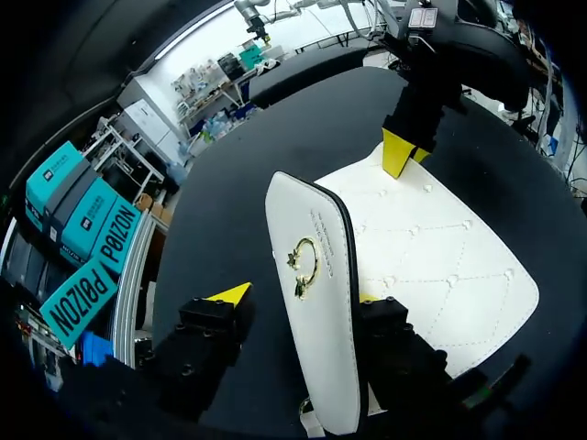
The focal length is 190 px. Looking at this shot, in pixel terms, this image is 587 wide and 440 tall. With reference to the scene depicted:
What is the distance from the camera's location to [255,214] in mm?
277

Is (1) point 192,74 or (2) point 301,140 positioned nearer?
(2) point 301,140

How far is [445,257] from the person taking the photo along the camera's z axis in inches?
4.18

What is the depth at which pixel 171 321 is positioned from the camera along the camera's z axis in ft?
0.769

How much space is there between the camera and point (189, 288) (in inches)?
10.16

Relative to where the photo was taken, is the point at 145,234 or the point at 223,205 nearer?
the point at 223,205

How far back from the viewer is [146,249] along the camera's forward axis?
64.2 cm

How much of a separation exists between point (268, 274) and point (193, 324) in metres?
0.136

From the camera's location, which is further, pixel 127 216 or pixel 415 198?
pixel 127 216

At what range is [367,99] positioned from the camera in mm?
328

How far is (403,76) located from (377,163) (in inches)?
3.70

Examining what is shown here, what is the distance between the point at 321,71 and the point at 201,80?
3953 mm

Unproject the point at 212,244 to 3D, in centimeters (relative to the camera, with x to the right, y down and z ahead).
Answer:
(-12.8, 4.1, 28.9)

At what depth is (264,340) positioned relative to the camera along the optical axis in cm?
16.3

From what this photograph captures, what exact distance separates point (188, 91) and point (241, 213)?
468.7 centimetres

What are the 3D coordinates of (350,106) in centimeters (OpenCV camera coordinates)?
(11.8, -22.8, 33.7)

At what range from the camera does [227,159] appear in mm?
463

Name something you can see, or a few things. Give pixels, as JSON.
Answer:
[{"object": "gold ring clasp", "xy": [304, 266]}]
